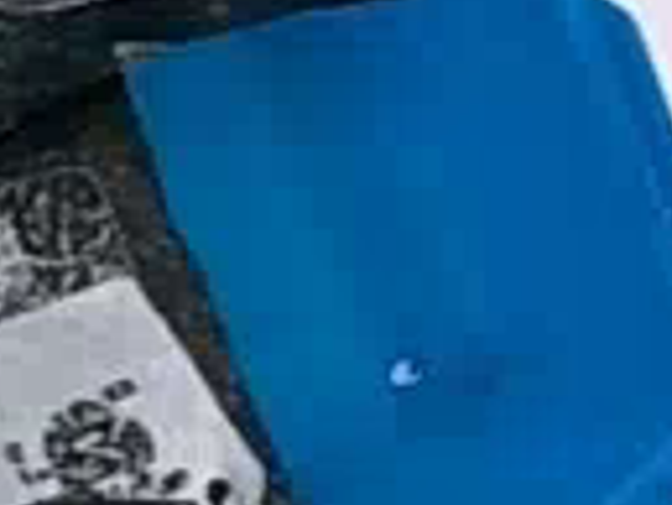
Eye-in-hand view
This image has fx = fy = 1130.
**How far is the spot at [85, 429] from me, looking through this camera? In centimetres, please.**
Approximately 25.1cm

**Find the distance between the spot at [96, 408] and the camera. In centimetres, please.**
Approximately 25.3cm

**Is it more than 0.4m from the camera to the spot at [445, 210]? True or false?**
False

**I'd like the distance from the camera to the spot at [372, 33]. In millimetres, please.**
Approximately 310mm

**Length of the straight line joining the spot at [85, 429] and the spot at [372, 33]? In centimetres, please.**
Approximately 12.7cm

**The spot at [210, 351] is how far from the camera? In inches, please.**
Approximately 10.6in

